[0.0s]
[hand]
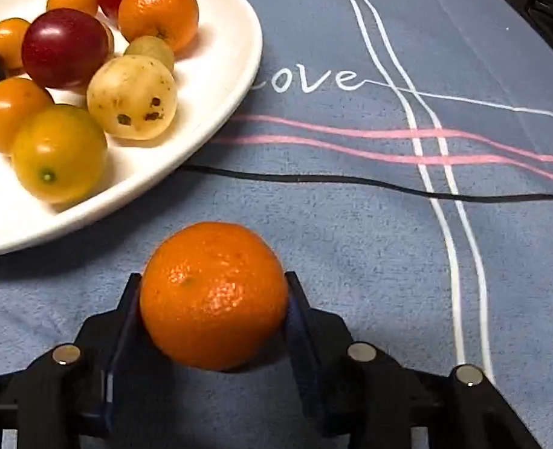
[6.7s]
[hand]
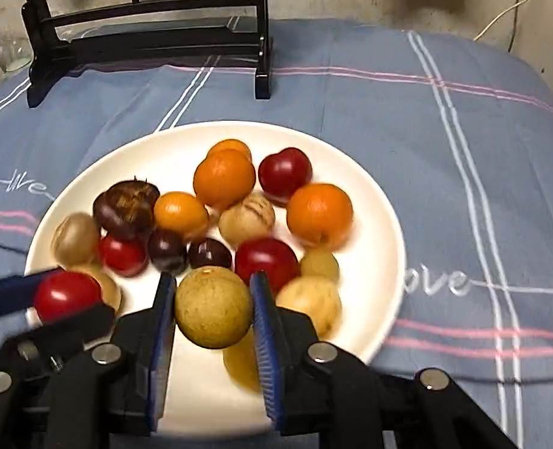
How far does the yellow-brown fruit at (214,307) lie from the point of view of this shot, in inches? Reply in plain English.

Measured from the camera, the yellow-brown fruit at (214,307) is 4.1 inches away.

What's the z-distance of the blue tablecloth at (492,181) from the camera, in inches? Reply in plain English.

The blue tablecloth at (492,181) has a depth from the camera of 11.8 inches.

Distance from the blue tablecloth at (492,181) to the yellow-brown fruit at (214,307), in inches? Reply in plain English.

The distance separating the yellow-brown fruit at (214,307) and the blue tablecloth at (492,181) is roughly 11.8 inches.

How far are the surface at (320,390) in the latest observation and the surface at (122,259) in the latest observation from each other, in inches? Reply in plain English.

The surface at (320,390) in the latest observation and the surface at (122,259) in the latest observation are 7.5 inches apart.

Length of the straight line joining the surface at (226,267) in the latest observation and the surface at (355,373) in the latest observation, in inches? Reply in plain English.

A straight line from the surface at (226,267) in the latest observation to the surface at (355,373) in the latest observation would be 6.3 inches long.

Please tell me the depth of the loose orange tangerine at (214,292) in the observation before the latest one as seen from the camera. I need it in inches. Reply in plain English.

The camera sees the loose orange tangerine at (214,292) in the observation before the latest one at a depth of 3.7 inches.

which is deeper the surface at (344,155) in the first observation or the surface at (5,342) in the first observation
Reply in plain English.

Of the surface at (344,155) in the first observation and the surface at (5,342) in the first observation, the camera is farther from the surface at (344,155) in the first observation.

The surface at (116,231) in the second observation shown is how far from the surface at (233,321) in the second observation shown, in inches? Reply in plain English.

The direct distance between the surface at (233,321) in the second observation shown and the surface at (116,231) in the second observation shown works out to 5.8 inches.

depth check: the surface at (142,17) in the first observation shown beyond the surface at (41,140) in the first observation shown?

yep

